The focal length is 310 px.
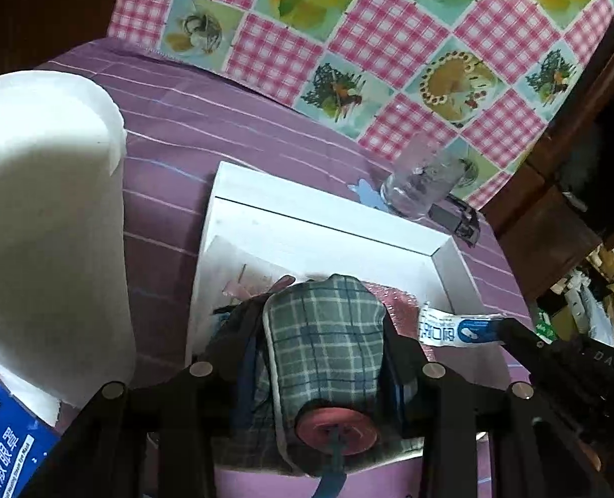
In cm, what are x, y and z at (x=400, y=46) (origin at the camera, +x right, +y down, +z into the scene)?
(12.5, -27.2, 33.4)

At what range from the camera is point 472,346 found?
0.192 m

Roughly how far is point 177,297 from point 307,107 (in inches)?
14.74

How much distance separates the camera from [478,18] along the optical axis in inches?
10.52

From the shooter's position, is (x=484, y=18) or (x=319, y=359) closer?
(x=319, y=359)

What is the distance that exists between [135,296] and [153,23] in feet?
1.407

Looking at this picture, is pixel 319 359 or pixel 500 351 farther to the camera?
pixel 500 351

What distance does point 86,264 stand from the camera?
63 millimetres

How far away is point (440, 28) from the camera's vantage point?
0.297m

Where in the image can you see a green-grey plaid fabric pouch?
(325,346)

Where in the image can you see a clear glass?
[419,186]

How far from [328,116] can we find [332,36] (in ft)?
0.447

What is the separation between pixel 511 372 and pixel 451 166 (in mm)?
265

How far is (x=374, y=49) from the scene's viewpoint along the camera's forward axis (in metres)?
0.347

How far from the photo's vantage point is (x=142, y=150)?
0.259 m

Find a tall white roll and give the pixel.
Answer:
(19, 222)

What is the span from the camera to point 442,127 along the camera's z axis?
16.89 inches

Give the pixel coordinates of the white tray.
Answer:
(325,216)

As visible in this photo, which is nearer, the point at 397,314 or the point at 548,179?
the point at 397,314

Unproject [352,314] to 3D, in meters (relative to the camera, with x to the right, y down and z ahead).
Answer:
(0.015, 0.022, 0.102)

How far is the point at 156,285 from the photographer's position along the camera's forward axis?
189 millimetres
